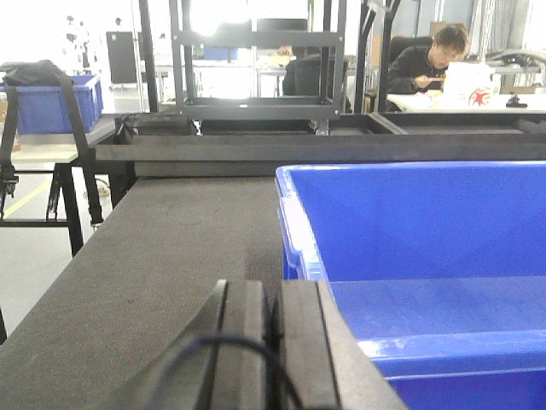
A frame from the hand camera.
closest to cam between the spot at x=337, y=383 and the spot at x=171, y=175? The spot at x=337, y=383 is nearer the lens.
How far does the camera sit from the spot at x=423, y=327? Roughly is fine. Looks like 0.50 meters.
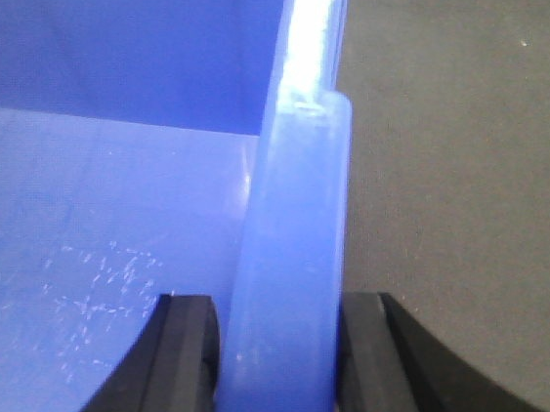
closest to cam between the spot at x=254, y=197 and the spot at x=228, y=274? The spot at x=254, y=197 is nearer the lens.
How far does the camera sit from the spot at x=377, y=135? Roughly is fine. Looks like 0.64 meters.
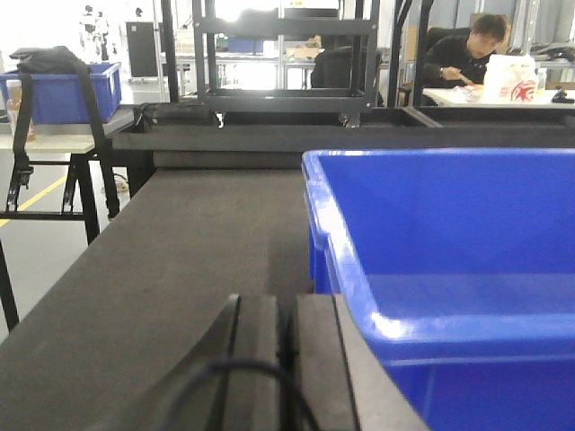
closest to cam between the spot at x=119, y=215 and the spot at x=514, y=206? The spot at x=514, y=206 is nearer the lens.
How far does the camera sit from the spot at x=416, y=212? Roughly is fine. Looks like 0.56 meters.
